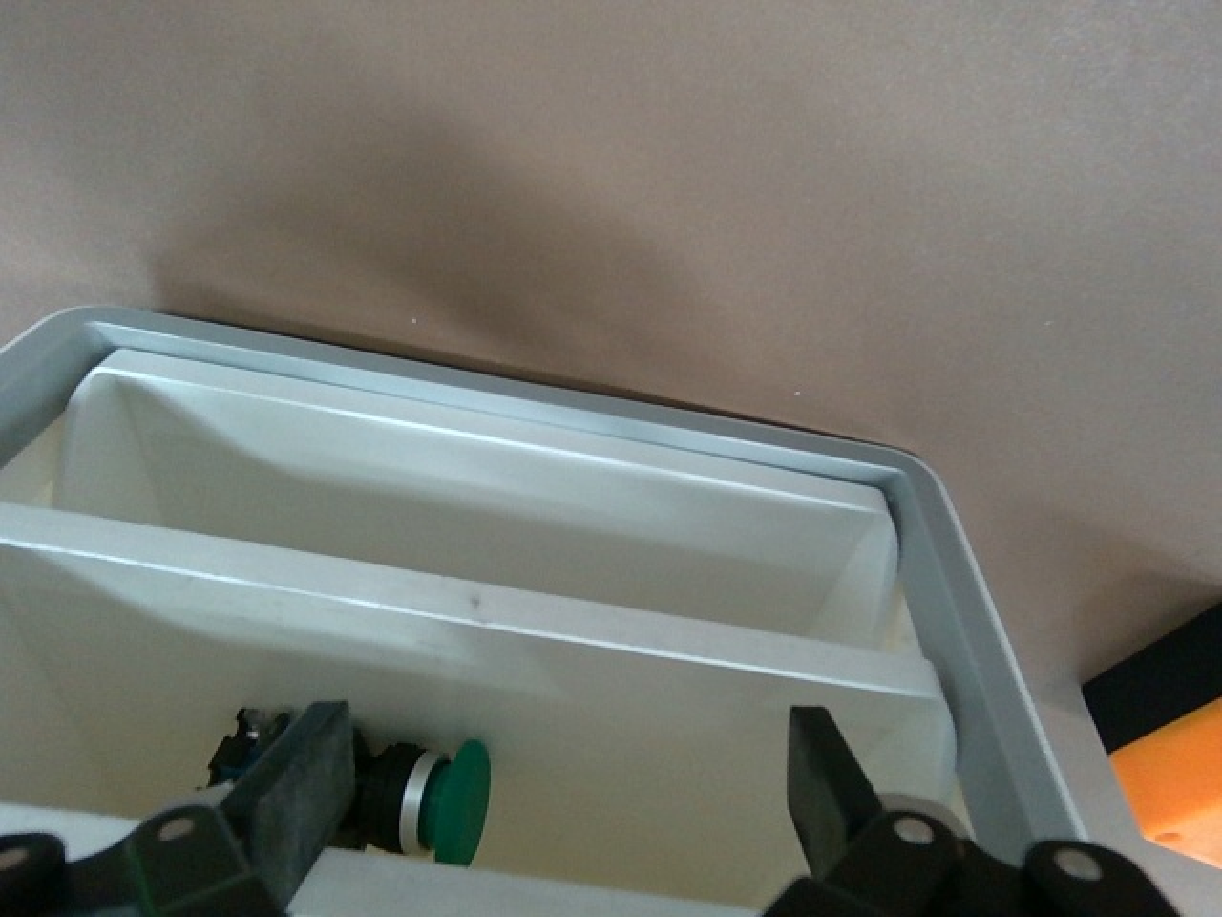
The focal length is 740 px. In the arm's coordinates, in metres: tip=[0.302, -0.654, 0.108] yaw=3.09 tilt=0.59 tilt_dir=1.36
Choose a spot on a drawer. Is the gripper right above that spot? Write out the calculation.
Drawer: at (497, 612)
Going straight down, the gripper lands at: (570, 746)
Error right in the picture ≈ -0.021 m
Error up in the picture ≈ 0.012 m
Picture right, in the arm's axes = (cos(yaw), sin(yaw)) = (cos(3.09), sin(3.09)) = (-0.999, 0.052)
Picture up, in the arm's axes = (-sin(yaw), cos(yaw)) = (-0.052, -0.999)
Move = error right × picture right + error up × picture up = -0.021 × (-0.999, 0.052) + 0.012 × (-0.052, -0.999) = (0.020, -0.013) m
Goal = tip + move = (0.302, -0.654) + (0.020, -0.013) = (0.322, -0.667) m
Length of the move = √(0.020² + (-0.013)²) = 0.024 m
Lined up (within 0.02 m)? 0.024 ≥ 0.02, so no
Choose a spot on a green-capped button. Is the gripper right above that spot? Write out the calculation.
Green-capped button: at (438, 801)
Going straight down, the gripper lands at: (570, 746)
Error right in the picture ≈ -0.041 m
Error up in the picture ≈ -0.051 m
Picture right, in the arm's axes = (cos(yaw), sin(yaw)) = (cos(3.09), sin(3.09)) = (-0.999, 0.052)
Picture up, in the arm's axes = (-sin(yaw), cos(yaw)) = (-0.052, -0.999)
Move = error right × picture right + error up × picture up = -0.041 × (-0.999, 0.052) + (-0.051) × (-0.052, -0.999) = (0.044, 0.049) m
Goal = tip + move = (0.302, -0.654) + (0.044, 0.049) = (0.346, -0.605) m
Length of the move = √(0.044² + 0.049²) = 0.066 m
Lined up (within 0.02 m)? 0.066 ≥ 0.02, so no
